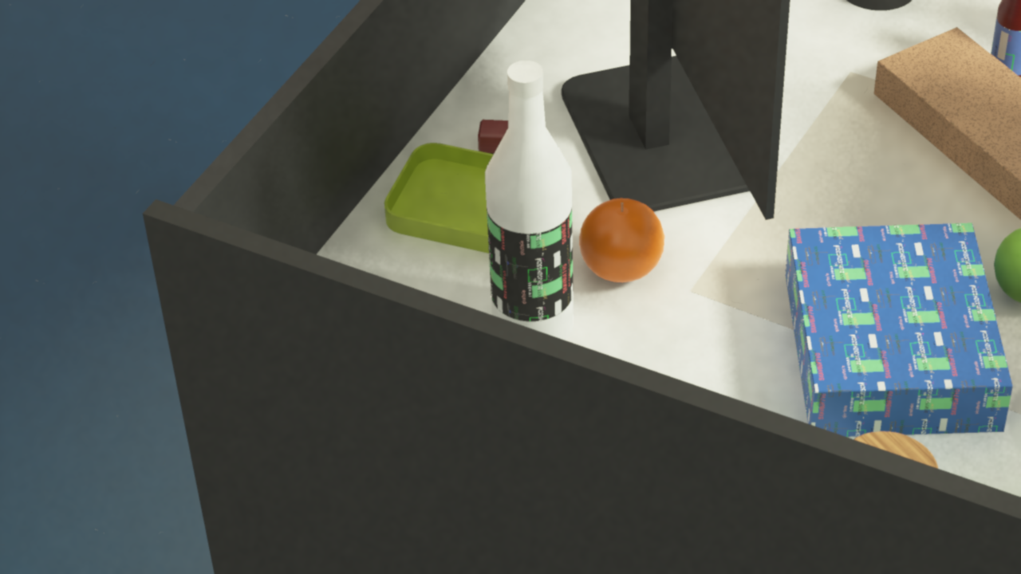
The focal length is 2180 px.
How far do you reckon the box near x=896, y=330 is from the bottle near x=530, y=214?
That's roughly 0.3 meters.
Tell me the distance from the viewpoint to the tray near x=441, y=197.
It's roughly 2.2 meters from the lens.
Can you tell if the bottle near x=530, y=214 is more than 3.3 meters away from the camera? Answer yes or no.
no
